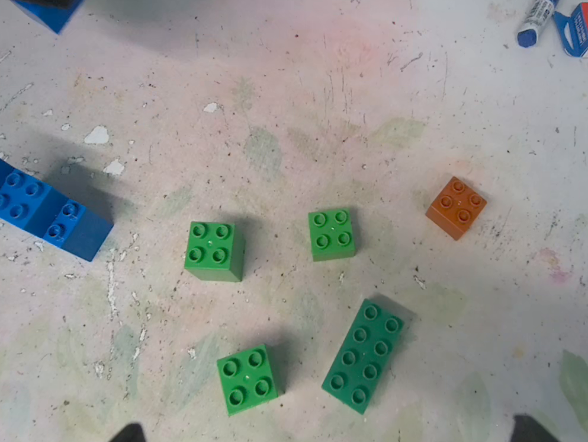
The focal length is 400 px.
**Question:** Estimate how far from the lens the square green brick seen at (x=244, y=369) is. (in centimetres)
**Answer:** 24.9 cm

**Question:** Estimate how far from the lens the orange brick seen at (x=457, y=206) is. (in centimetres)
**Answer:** 30.0 cm

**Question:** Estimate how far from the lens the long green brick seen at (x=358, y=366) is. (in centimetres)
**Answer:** 26.5 cm

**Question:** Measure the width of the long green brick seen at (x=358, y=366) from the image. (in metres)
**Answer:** 0.032 m

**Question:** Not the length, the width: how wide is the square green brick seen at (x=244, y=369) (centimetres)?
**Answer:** 3.1 cm

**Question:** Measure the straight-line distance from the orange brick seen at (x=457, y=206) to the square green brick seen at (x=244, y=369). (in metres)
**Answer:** 0.185 m

